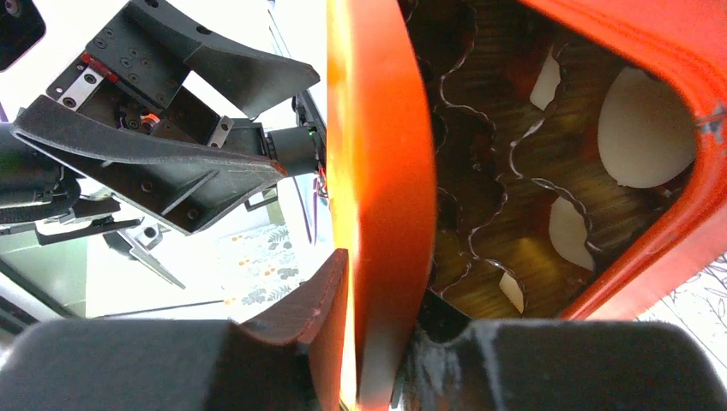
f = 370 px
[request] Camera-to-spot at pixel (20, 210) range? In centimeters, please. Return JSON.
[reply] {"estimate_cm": 25.2}
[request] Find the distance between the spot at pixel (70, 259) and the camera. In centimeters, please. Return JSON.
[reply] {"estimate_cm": 308.2}
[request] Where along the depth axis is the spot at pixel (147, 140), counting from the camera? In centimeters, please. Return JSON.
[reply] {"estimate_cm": 19.1}
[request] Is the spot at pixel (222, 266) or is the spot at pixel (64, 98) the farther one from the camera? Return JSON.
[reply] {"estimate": "spot at pixel (222, 266)"}
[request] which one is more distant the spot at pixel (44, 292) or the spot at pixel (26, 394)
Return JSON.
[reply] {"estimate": "spot at pixel (44, 292)"}
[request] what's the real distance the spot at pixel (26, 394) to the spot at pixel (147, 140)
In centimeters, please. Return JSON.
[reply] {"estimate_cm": 18.9}
